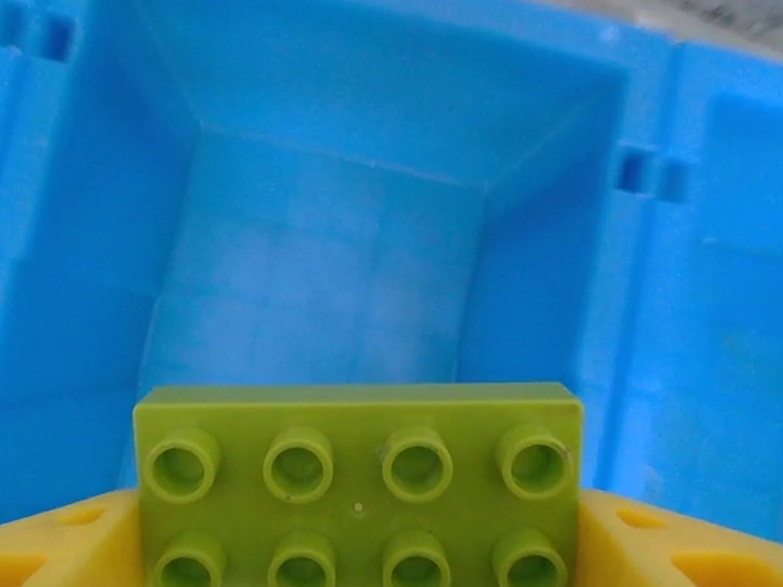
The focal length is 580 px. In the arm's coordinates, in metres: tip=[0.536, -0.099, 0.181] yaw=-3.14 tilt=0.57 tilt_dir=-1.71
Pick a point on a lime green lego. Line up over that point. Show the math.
Lime green lego: at (358, 491)
Going straight down, the gripper lands at: (358, 523)
Offset right in the image ≈ -0.001 m
Offset up in the image ≈ 0.008 m
Image right, in the arm's axes = (cos(yaw), sin(yaw)) = (cos(-3.14), sin(-3.14)) = (-1.000, -0.002)
Image up, in the arm's axes = (-sin(yaw), cos(yaw)) = (0.002, -1.000)
Move = offset right × image right + offset up × image up = -0.001 × (-1.000, -0.002) + 0.008 × (0.002, -1.000) = (0.001, -0.008) m
New position = tip + move = (0.536, -0.099) + (0.001, -0.008) = (0.537, -0.107) m
Length of the move = √(0.001² + (-0.008)²) = 0.008 m
Lined up before moving (within 0.02 m)? 0.008 < 0.02, so yes
